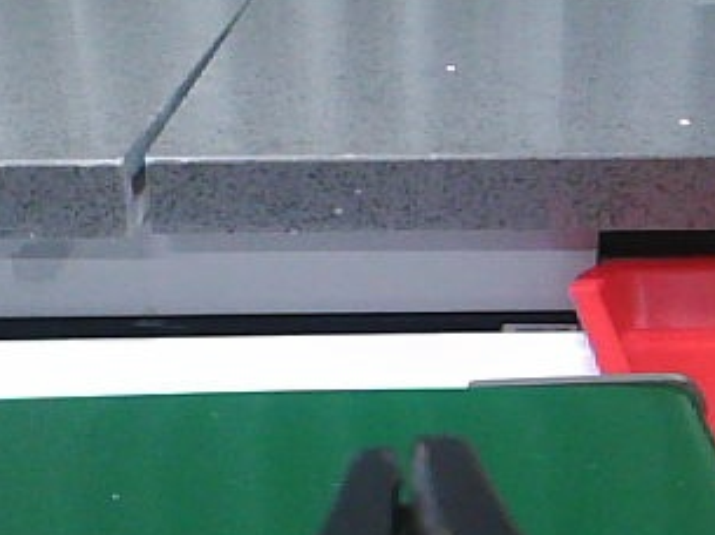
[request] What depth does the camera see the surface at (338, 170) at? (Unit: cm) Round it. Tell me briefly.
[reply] Approximately 52 cm.
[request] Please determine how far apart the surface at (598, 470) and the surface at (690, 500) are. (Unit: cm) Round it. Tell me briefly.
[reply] 3 cm or so.
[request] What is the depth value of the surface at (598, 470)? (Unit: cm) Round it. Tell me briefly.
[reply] Estimated at 34 cm.
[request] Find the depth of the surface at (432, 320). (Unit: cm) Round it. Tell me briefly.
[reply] 57 cm or so.
